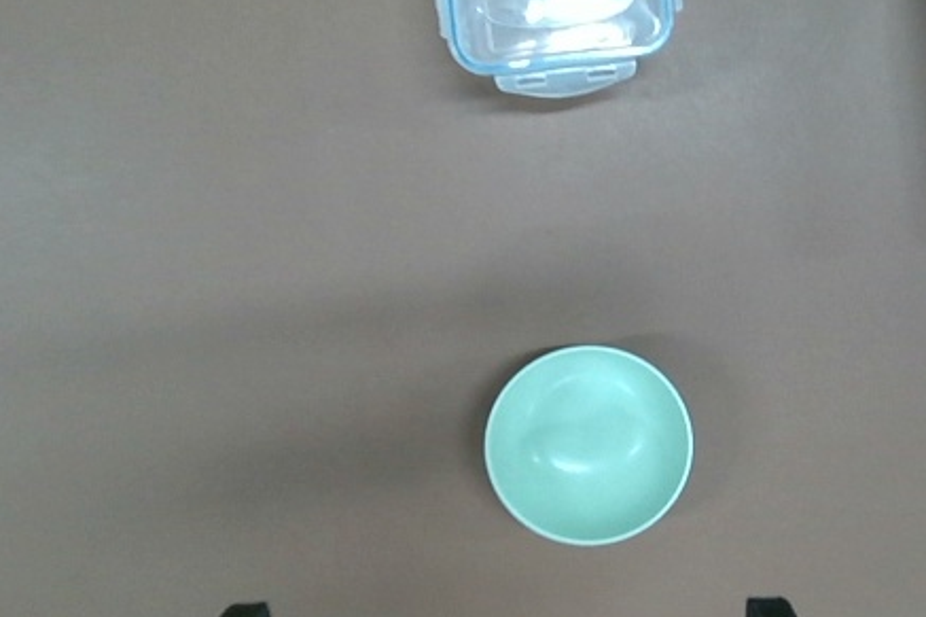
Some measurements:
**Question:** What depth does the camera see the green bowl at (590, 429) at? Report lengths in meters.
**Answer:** About 0.574 m from the camera.

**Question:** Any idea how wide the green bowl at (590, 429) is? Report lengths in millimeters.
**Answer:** My estimate is 137 mm.

